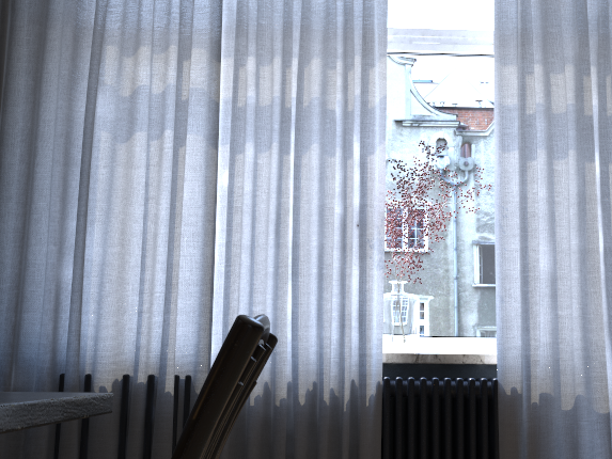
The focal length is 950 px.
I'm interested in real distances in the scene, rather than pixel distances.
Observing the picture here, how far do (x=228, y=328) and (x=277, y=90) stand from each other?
0.95 metres

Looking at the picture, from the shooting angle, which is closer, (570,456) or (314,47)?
(570,456)

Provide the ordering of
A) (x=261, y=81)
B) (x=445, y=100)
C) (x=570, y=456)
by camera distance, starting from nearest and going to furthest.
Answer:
(x=570, y=456), (x=261, y=81), (x=445, y=100)

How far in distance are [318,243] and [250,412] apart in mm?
674

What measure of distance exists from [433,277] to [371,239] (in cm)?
52

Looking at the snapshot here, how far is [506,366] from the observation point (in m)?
3.54

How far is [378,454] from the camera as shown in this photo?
11.6ft

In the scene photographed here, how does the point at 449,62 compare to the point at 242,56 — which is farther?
the point at 449,62

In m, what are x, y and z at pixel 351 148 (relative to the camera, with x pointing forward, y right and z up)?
(3.64, 0.18, 0.31)

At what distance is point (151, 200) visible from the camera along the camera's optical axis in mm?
3668

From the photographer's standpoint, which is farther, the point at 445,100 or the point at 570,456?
the point at 445,100

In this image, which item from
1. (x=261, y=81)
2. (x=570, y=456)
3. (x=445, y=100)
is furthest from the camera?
(x=445, y=100)

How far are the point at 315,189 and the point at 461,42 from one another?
41.0 inches

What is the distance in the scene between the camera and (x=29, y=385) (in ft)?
11.8

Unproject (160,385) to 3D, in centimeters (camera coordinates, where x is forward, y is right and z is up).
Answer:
(354, -53, -57)

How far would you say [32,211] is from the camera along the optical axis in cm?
370

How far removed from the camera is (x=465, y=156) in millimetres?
4070

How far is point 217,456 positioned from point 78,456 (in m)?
2.64

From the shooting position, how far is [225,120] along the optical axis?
370 centimetres

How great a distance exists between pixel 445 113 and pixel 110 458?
1.96 meters

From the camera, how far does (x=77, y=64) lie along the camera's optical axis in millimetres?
3777

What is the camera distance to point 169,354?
11.7ft

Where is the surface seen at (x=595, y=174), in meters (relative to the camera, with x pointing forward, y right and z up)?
(3.61, 1.12, 0.21)
